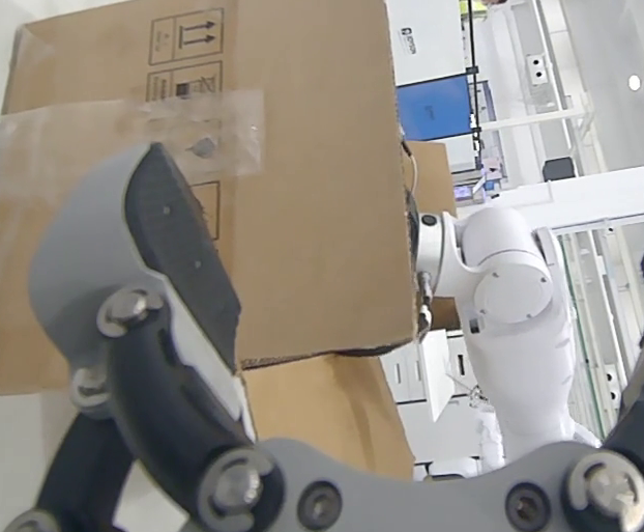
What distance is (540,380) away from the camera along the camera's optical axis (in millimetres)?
485

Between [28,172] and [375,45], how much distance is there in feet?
0.768

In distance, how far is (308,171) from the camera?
24.4cm

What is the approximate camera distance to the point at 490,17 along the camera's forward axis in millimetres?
6177

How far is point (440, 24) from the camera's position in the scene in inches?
127.78

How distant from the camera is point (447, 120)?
14.424ft

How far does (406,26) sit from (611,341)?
5.302m

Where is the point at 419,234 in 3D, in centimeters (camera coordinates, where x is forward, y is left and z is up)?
(44.6, -8.8, 2.6)

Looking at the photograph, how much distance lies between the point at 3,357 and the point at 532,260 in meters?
0.382

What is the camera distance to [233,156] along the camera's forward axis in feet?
0.861

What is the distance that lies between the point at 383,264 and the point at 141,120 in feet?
0.549

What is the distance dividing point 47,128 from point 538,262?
389mm

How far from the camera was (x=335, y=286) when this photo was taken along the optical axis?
227mm

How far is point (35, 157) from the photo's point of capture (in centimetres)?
32.7

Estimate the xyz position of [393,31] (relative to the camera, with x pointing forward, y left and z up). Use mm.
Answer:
(3329, -488, 1673)

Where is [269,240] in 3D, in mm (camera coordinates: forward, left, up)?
(249, 25, 13)

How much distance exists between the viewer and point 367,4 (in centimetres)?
22.3
